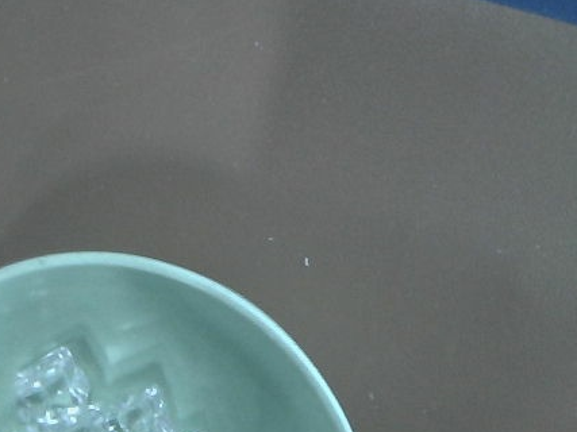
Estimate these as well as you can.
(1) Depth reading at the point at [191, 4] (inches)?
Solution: 7.9
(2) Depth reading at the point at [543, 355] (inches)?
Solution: 7.9
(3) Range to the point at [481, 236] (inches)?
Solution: 7.9
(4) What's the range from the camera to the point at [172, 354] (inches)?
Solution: 7.7
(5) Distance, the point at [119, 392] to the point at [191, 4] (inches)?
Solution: 5.0
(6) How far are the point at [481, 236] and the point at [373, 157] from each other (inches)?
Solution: 1.7
